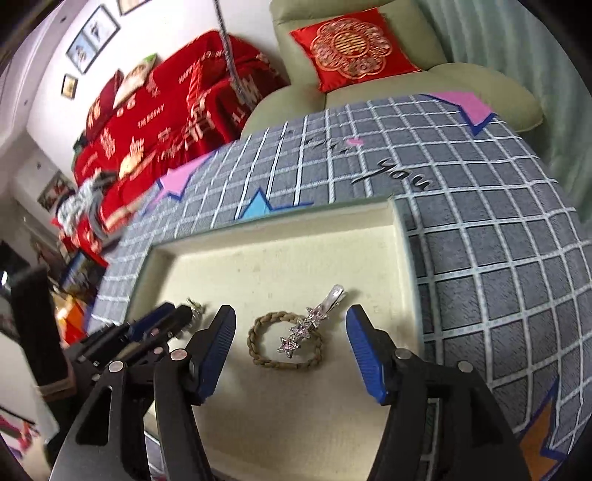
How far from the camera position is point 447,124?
221mm

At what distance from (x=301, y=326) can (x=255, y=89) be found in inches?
44.78

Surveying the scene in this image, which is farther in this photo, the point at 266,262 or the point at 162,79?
the point at 162,79

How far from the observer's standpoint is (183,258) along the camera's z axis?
268 millimetres

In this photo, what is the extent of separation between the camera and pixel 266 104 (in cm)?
62.3

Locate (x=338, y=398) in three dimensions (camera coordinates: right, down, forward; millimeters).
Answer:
(32, 96, 126)

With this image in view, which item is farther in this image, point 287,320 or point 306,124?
point 306,124

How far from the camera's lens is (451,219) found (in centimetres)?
16.0

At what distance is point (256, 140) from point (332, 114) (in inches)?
5.66

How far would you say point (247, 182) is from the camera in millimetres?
302

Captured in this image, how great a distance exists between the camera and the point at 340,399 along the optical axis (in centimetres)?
12.5

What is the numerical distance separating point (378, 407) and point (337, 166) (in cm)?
24.2

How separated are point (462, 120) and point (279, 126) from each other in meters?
0.32

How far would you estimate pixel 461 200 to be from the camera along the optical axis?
0.16 metres

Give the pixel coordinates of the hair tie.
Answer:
(259, 355)

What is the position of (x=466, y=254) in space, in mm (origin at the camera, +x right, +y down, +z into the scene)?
(138, 1, 139)

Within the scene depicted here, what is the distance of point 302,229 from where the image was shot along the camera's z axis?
0.656 feet

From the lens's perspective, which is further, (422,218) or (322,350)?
(422,218)
